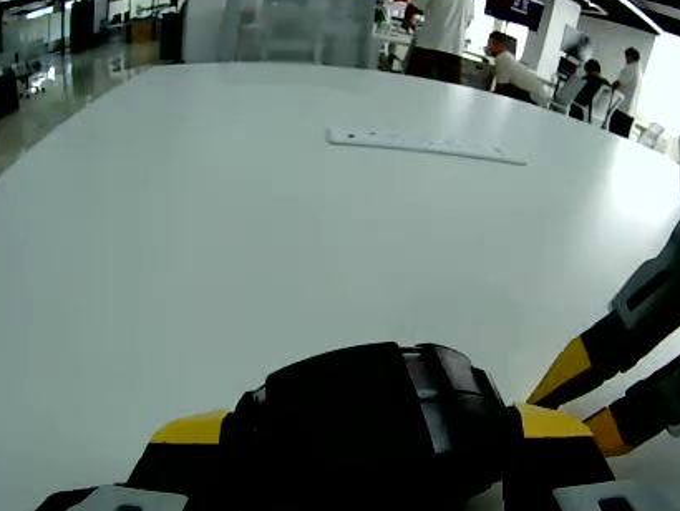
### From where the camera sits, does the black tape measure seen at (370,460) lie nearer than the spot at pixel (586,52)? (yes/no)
Yes

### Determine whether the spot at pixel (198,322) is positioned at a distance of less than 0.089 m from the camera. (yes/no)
No

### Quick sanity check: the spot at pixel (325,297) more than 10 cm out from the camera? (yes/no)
Yes

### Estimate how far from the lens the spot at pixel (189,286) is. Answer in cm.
The depth is 20.4 cm.

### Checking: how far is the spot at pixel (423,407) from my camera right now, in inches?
2.9 in or so.

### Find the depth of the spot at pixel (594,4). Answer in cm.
I'd estimate 359.7 cm.

